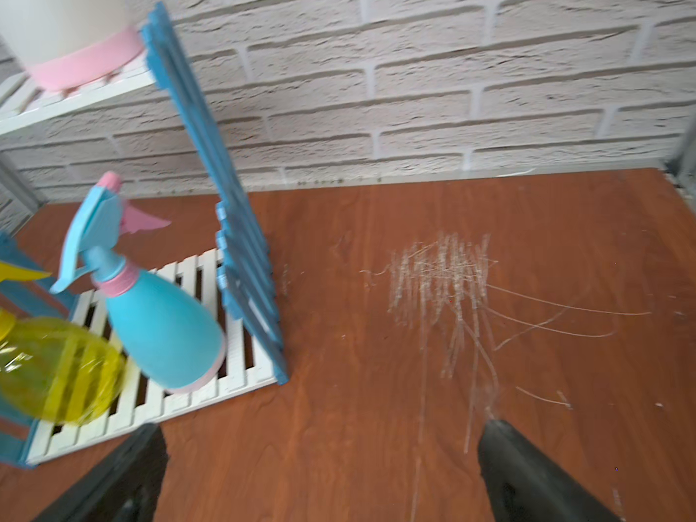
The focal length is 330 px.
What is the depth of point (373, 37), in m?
0.433
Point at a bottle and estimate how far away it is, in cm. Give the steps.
Pixel: (169, 332)
Edge pixels: (72, 221), (223, 356)
Size in pixels = √((223 − 72)² + (356 − 221)²) = 203 px
Physical size ≈ 19.3 cm
Distance = focal length × physical size ÷ size in pixels = 330 × 19.3 ÷ 203 = 31.4 cm
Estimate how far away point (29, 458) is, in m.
0.359
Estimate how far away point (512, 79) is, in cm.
44.0
